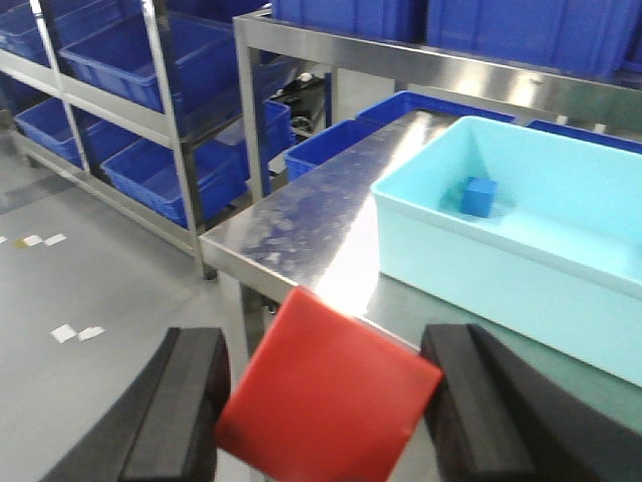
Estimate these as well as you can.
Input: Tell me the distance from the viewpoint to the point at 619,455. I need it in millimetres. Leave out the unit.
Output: 65
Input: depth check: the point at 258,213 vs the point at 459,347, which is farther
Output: point at 258,213
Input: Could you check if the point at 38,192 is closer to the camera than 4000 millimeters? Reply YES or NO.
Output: YES.
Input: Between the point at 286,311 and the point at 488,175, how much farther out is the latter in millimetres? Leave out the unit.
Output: 513
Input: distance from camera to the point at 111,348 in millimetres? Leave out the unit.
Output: 1411
